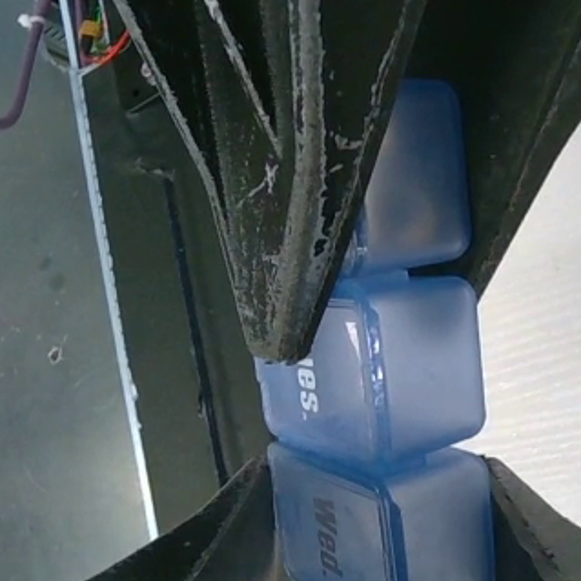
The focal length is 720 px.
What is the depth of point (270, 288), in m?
0.10
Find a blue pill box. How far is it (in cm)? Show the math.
Pixel: (388, 543)
Edge pixels: (283, 544), (492, 544)
Size in pixels = 492 - 283 = 209 px
Real size ≈ 2.8 cm
Distance from the camera = focal length * real size / size in pixels = 720 * 2.8 / 209 = 9.6 cm
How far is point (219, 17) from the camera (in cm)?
8.4
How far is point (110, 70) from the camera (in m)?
0.47
